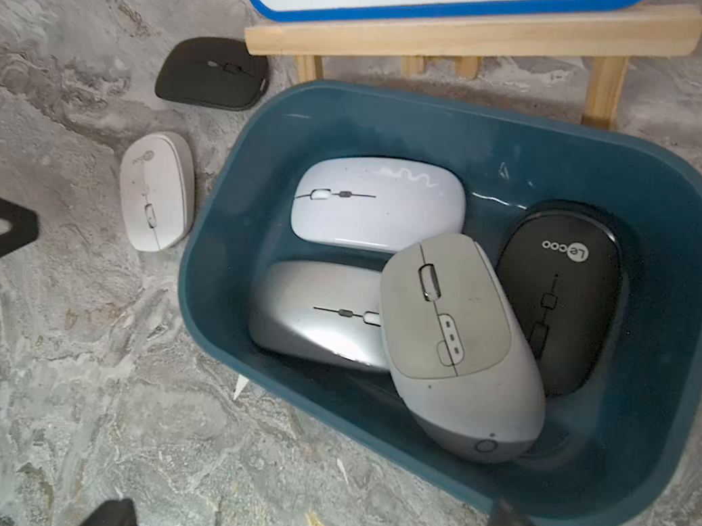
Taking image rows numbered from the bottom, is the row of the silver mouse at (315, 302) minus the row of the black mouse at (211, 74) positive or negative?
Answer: Negative.
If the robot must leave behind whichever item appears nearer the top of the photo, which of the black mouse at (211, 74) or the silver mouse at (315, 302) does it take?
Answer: The silver mouse.
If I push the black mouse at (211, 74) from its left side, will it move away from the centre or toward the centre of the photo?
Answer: Toward the centre.
